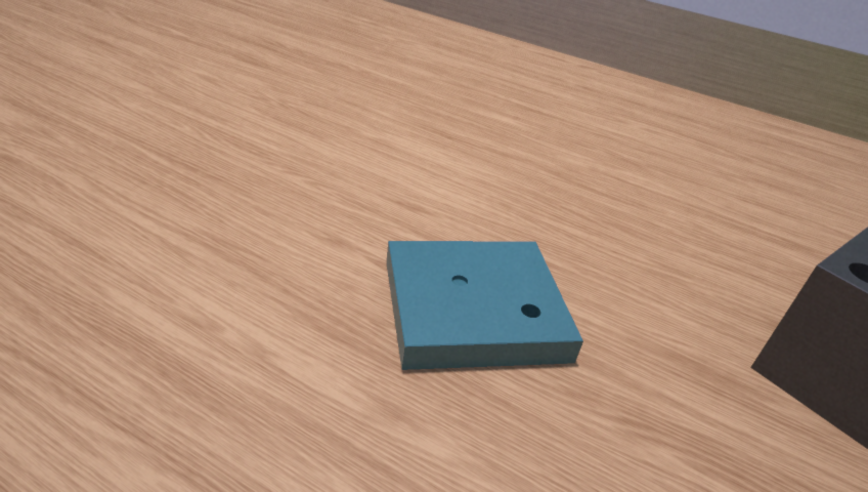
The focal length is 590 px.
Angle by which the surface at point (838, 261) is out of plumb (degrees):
90
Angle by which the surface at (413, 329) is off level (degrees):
0
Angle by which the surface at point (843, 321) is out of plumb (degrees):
0
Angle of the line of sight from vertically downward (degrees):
54
